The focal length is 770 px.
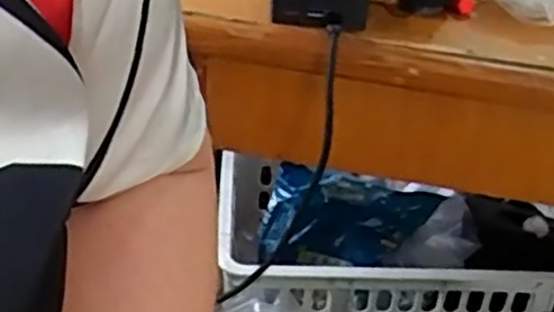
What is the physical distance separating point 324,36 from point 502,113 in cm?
13.7

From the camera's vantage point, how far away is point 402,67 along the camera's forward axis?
531 millimetres

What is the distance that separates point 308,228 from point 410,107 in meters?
0.320

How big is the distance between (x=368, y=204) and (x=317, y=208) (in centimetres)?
5.7

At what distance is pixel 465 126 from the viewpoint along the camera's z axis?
1.819ft

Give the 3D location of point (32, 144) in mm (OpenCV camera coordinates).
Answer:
(-69, -3, 221)

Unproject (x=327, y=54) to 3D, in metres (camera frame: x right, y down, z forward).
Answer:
(0.036, -0.072, 0.539)

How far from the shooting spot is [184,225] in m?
0.346

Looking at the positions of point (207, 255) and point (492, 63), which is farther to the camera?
point (492, 63)

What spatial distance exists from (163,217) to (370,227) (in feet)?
1.805

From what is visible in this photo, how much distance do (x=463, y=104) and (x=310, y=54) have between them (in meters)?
0.117

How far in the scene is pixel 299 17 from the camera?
1.810ft

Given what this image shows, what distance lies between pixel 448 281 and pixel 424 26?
13.48 inches

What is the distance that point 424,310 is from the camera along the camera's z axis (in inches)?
33.19

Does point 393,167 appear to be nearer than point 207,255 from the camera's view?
No

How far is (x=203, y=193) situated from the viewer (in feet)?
1.202

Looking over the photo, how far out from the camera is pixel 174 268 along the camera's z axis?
0.327 meters

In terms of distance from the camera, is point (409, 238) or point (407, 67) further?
point (409, 238)

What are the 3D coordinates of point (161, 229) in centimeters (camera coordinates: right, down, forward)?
(-5.0, 3.2, 33.6)

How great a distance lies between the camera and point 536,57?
532mm

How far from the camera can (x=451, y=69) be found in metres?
0.528

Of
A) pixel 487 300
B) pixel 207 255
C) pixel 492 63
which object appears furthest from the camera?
pixel 487 300

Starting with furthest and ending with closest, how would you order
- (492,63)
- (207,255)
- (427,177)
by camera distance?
1. (427,177)
2. (492,63)
3. (207,255)
